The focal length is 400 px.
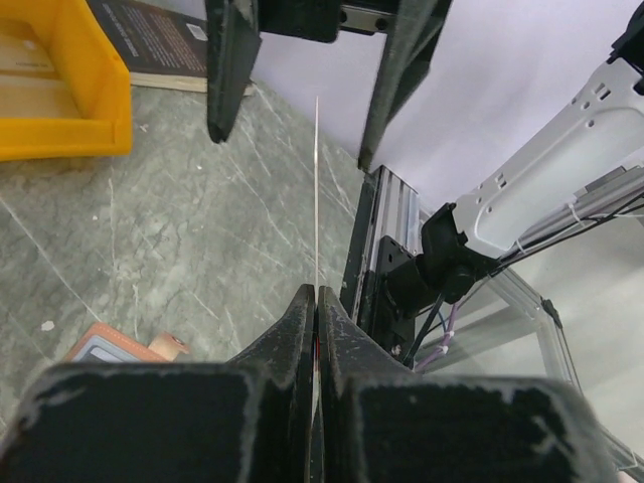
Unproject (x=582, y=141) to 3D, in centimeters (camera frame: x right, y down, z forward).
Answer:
(21.2, -8.3, 31.7)

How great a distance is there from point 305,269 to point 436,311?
161 mm

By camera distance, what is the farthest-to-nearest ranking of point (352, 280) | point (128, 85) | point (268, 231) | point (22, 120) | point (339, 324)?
point (352, 280) > point (268, 231) > point (128, 85) > point (22, 120) > point (339, 324)

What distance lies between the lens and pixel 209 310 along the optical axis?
0.347 m

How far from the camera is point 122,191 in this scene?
353 mm

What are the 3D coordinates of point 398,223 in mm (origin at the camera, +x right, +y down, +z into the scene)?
(129, -33, 651)

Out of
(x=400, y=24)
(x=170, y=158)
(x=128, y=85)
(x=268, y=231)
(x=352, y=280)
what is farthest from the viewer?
(x=352, y=280)

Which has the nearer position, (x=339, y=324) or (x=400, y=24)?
(x=339, y=324)

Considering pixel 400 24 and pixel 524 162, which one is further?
pixel 524 162

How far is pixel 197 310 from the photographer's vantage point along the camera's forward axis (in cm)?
33.9

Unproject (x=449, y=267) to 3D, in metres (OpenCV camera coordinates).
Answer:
(0.139, 0.025, 0.427)

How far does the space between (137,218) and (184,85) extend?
0.213 metres

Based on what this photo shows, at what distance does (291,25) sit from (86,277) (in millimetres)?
233

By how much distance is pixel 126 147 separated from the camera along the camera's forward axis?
342mm

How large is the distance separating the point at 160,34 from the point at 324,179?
0.282 meters

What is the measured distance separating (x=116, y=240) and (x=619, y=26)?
66.5cm

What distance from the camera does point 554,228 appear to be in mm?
686

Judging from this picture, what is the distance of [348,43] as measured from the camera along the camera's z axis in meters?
0.596

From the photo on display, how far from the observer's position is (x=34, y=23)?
0.363 metres

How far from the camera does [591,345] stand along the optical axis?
40.86 inches

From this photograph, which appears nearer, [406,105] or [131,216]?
[131,216]

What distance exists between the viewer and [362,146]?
153 mm

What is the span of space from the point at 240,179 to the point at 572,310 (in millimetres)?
917
